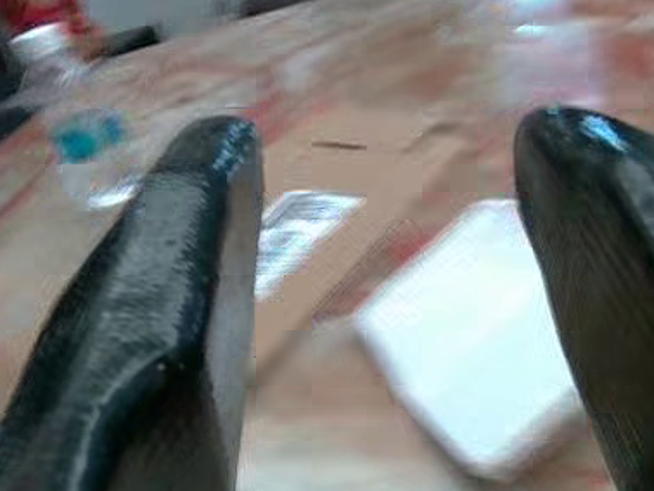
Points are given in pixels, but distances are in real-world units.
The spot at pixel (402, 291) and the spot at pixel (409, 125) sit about 19 cm from each other.
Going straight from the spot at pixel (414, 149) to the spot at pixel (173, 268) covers 38 cm.
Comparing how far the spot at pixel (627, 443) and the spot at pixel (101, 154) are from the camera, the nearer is the spot at pixel (627, 443).
